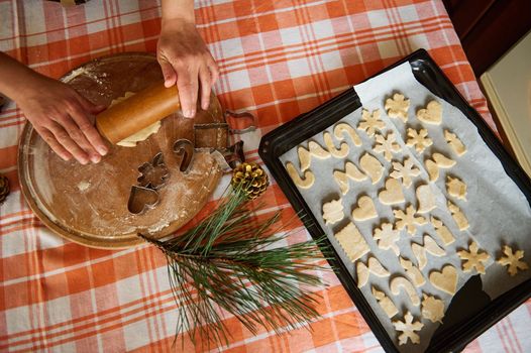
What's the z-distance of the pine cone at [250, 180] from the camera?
Around 36.9 inches.

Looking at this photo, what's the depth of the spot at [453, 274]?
Approximately 38.2 inches.

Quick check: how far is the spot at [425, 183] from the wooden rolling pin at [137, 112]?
Straight line: 22.6 inches.

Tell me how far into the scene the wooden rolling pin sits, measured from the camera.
38.3 inches, roughly.

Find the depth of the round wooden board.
It's 40.5 inches away.

